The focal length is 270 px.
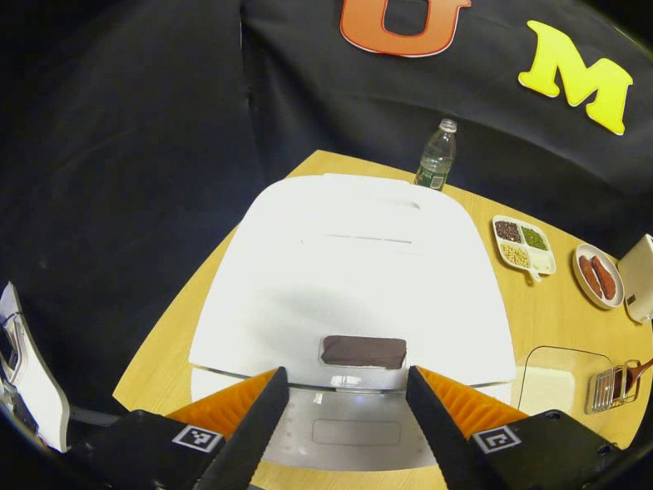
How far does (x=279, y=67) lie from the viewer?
55.9 cm

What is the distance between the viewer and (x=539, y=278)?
361 millimetres

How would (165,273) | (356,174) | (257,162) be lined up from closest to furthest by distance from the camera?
(356,174) < (165,273) < (257,162)

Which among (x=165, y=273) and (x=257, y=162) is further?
(x=257, y=162)

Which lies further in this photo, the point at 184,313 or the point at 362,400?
the point at 184,313

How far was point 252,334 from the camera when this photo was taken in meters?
0.15

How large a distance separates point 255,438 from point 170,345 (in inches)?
11.42

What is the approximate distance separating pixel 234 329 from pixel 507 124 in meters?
0.70

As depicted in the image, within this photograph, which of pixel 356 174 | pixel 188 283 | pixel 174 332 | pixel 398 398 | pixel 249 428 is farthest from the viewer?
pixel 356 174

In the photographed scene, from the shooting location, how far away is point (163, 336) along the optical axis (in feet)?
1.00

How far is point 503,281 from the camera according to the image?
1.240 feet

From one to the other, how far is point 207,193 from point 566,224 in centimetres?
105.8

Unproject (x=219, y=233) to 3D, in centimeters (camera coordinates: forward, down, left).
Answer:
(78.9, -4.5, 33.8)

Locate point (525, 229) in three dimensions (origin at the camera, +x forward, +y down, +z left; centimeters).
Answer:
(45.3, -4.7, -42.1)

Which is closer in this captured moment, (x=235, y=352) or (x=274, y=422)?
(x=274, y=422)

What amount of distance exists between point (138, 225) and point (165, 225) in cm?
8.3

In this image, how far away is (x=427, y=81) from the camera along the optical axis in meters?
0.48

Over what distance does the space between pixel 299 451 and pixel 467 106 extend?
723 millimetres

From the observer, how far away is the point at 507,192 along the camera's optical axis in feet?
1.94

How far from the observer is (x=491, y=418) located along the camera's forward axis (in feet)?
0.23

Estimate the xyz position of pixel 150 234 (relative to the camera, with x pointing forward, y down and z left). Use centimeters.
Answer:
(59.1, -4.1, 46.5)

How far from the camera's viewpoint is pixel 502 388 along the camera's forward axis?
0.395 feet

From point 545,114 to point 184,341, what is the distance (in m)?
0.88
